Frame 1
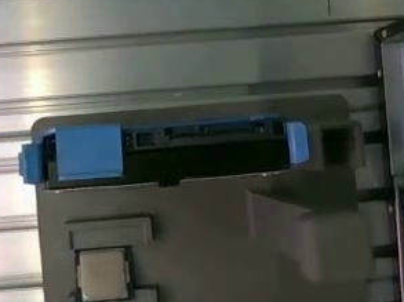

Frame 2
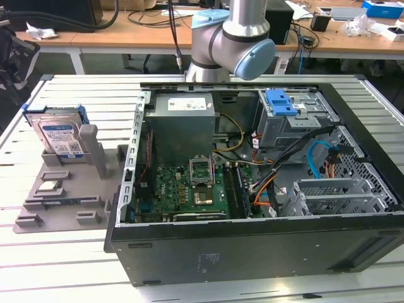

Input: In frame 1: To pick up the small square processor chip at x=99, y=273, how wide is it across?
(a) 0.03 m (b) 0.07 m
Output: a
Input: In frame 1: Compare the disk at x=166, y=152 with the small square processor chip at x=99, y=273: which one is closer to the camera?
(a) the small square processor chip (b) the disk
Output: b
